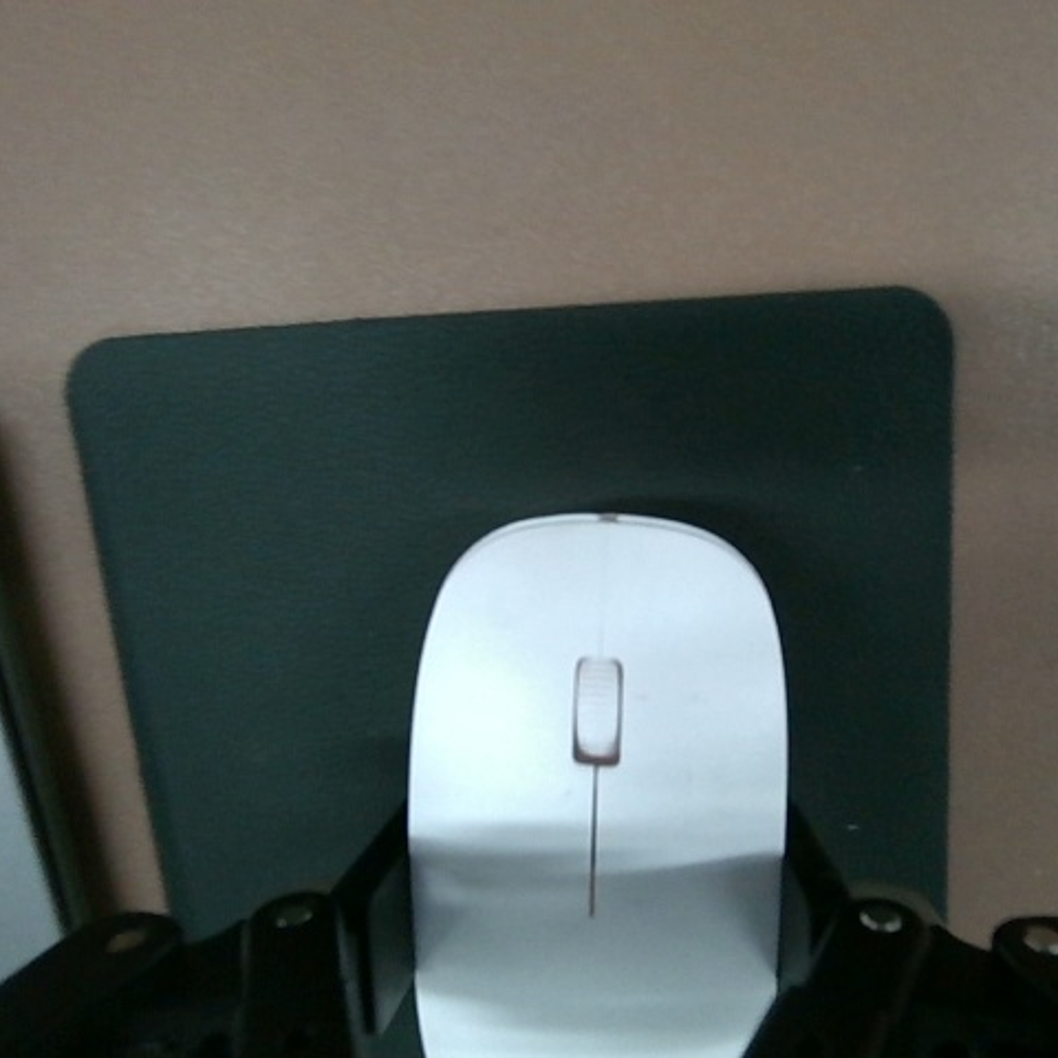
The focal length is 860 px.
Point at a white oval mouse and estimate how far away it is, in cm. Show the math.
Pixel: (596, 770)
Opposite edges: (411, 785), (785, 785)
Apparent size = 785 - 411 = 374 px
Actual size ~ 5.4 cm
Distance = focal length * actual size / apparent size = 860 * 5.4 / 374 = 12.4 cm
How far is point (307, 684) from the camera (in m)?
0.166
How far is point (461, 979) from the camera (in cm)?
12.4
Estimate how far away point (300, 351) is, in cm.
15.4
